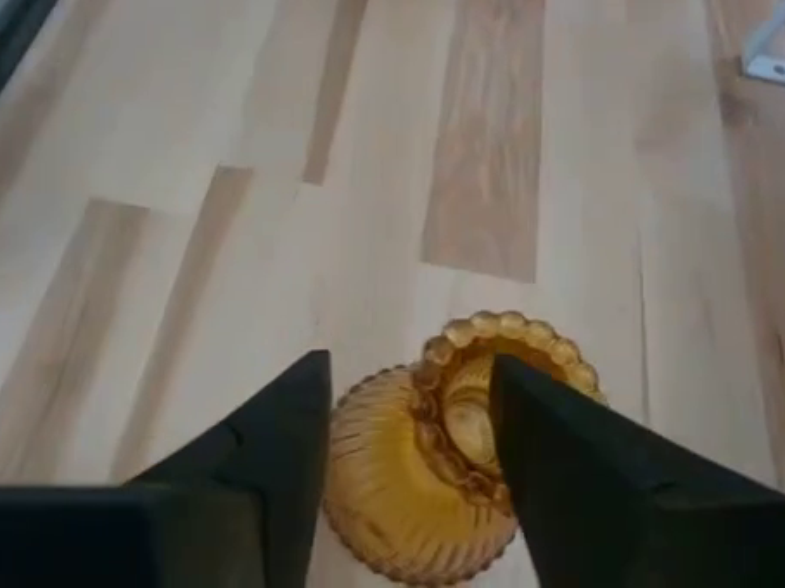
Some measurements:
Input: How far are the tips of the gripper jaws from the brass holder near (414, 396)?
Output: About 6 mm.
